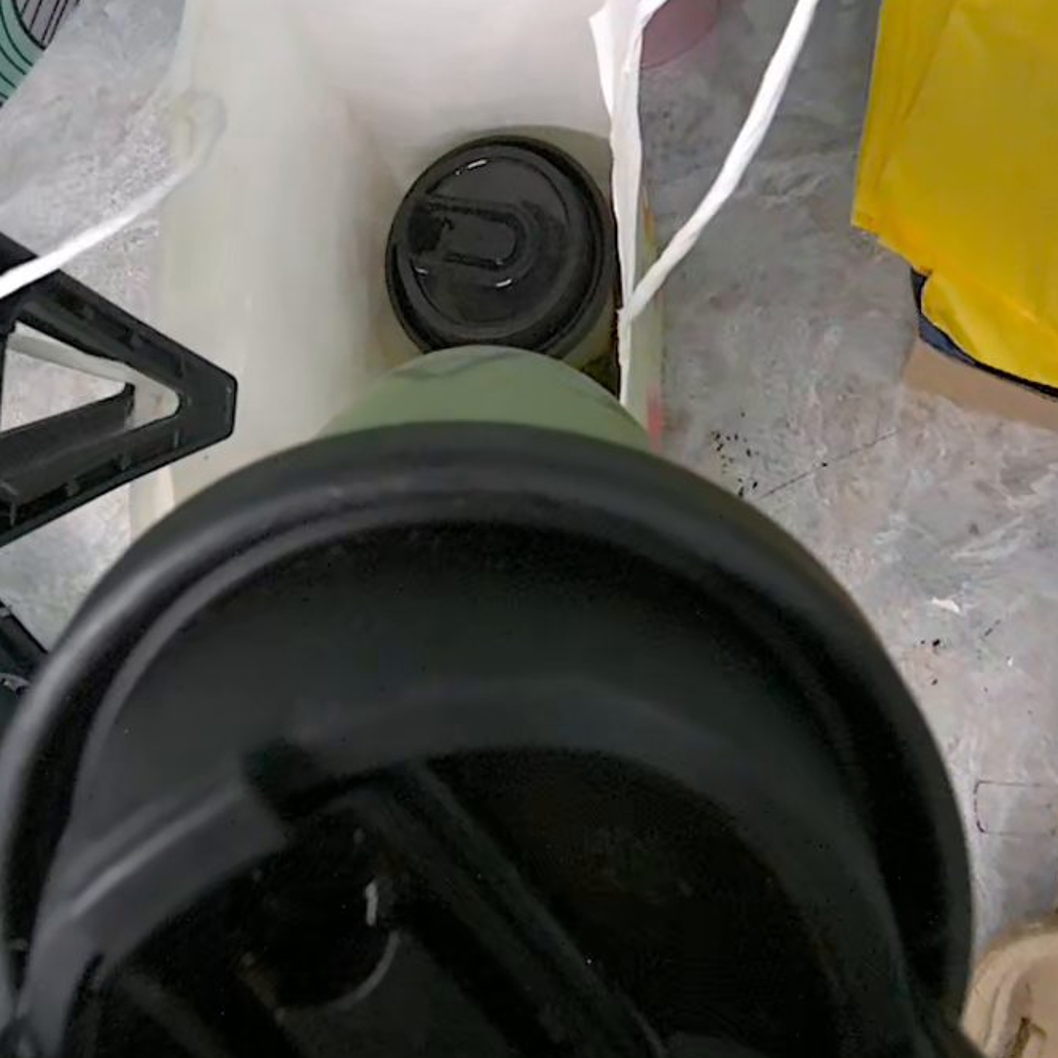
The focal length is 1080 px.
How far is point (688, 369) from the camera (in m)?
0.51
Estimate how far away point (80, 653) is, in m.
0.09
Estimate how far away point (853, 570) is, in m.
0.47
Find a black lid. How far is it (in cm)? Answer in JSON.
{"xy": [498, 236], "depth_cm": 39.1}
